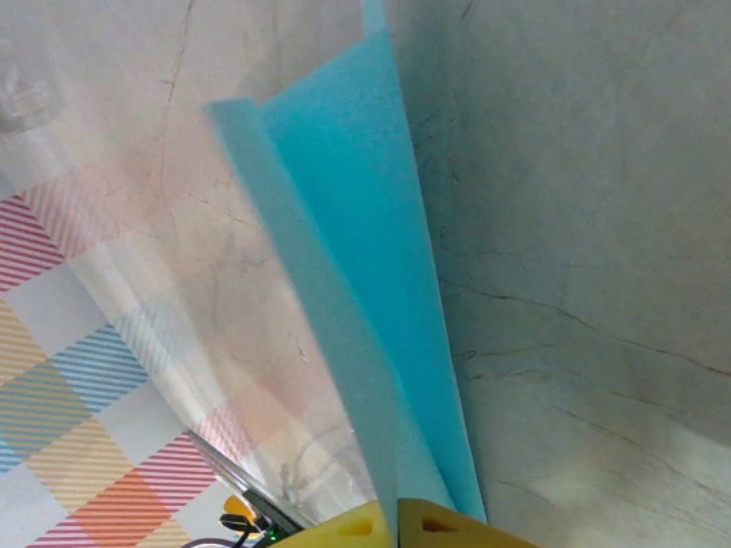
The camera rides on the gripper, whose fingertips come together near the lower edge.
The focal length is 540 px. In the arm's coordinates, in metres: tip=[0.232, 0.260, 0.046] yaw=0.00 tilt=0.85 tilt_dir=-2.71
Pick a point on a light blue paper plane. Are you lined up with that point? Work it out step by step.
Light blue paper plane: pixel (321, 157)
Where the gripper would land if lowered straight down: (522, 410)
Error right in the image ≈ -0.035 m
Error up in the image ≈ 0.050 m
Image right, in the arm's axes = (cos(yaw), sin(yaw)) = (cos(0.00), sin(0.00)) = (1.000, 0.000)
Image up, in the arm's axes = (-sin(yaw), cos(yaw)) = (0.000, 1.000)
Move = error right × image right + error up × image up = -0.035 × (1.000, 0.000) + 0.050 × (0.000, 1.000) = (-0.035, 0.050) m
Target = tip + move = (0.232, 0.260) + (-0.035, 0.050) = (0.197, 0.310) m
Length of the move = √((-0.035)² + 0.050²) = 0.061 m
Lined up (within 0.02 m)? 0.061 ≥ 0.02, so no
